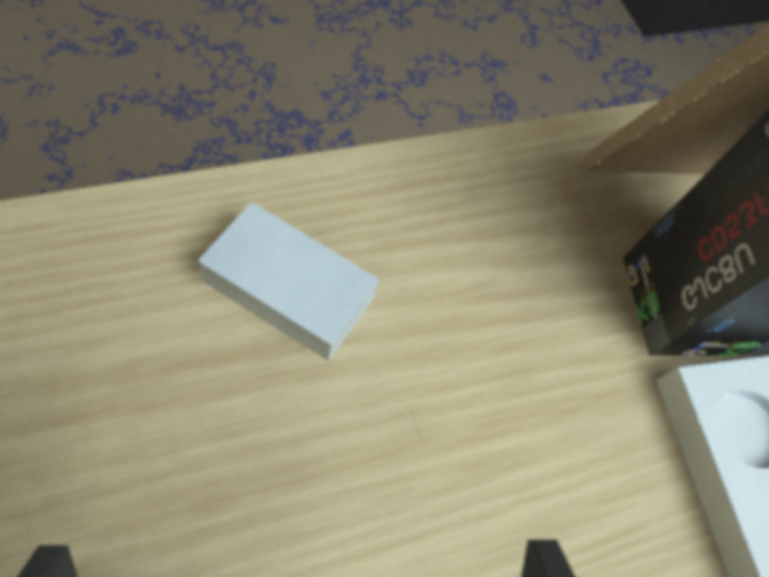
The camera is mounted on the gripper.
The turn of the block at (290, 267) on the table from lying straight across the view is 31°.
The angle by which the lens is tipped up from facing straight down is 30°.
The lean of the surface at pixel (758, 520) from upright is 90°.
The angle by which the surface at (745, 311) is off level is 90°.
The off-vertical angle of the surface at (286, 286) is 90°.
